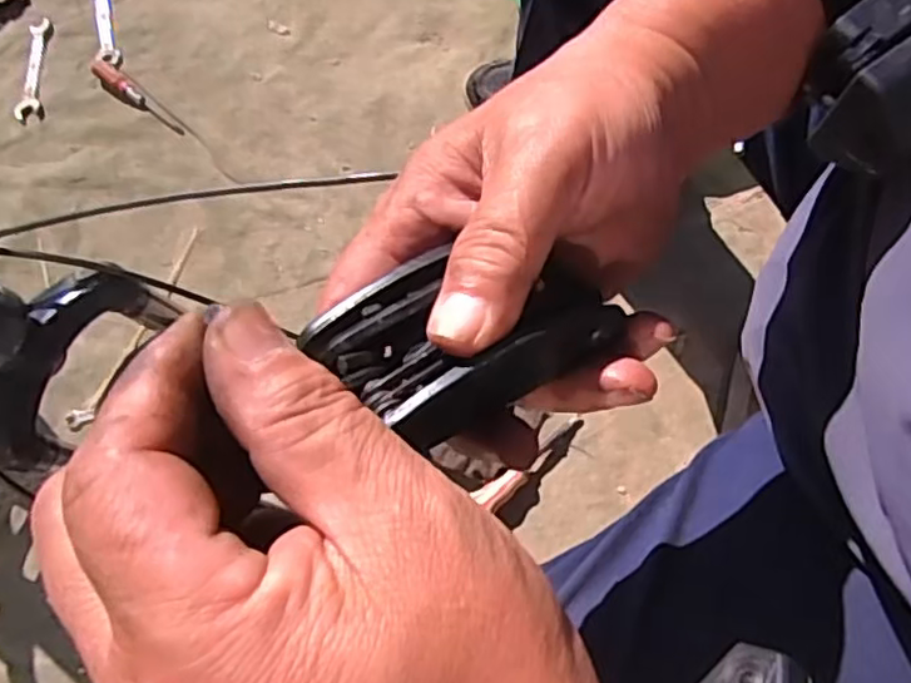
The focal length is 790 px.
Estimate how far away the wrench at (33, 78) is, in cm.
98.9
